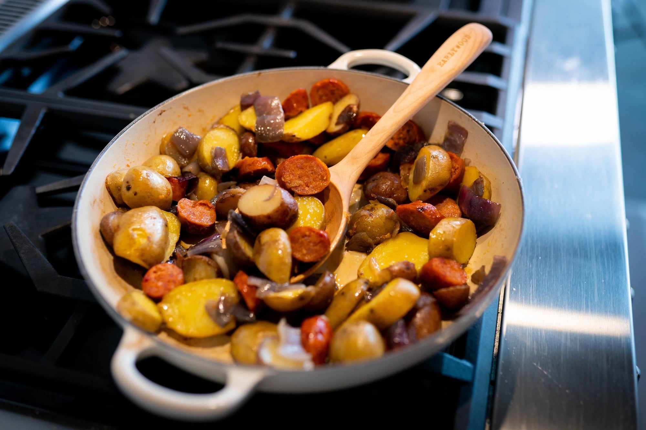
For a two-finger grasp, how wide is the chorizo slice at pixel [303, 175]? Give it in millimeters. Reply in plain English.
In reality, the chorizo slice at pixel [303, 175] is 28mm wide.

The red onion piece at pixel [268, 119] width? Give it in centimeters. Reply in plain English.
From the image, the width of the red onion piece at pixel [268, 119] is estimated at 2.1cm.

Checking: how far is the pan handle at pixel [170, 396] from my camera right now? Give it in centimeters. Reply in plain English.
The camera is separated from the pan handle at pixel [170, 396] by 28.4cm.

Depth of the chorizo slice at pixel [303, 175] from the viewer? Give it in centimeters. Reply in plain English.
Relative to the camera, the chorizo slice at pixel [303, 175] sits at a depth of 41.4cm.

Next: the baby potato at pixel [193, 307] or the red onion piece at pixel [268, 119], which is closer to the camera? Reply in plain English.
Of the baby potato at pixel [193, 307] and the red onion piece at pixel [268, 119], the lower depth value goes to the baby potato.

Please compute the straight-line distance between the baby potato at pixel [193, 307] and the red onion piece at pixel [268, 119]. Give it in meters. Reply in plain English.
The baby potato at pixel [193, 307] and the red onion piece at pixel [268, 119] are 0.161m apart.

